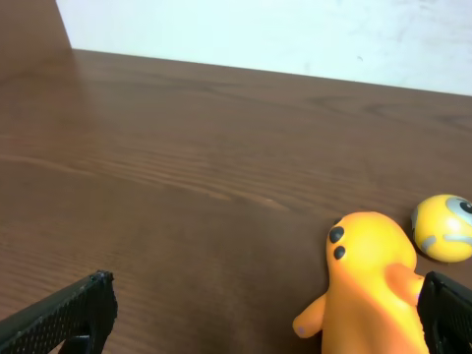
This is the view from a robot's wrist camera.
So that the arms' paths don't cross, which object should the left-hand arm in the image handle, the yellow ball near <447, 219> or the orange toy near <364, 314>?

the orange toy

Which side of the yellow ball near <447, 219> is the orange toy near <364, 314> not on, left or right?

right

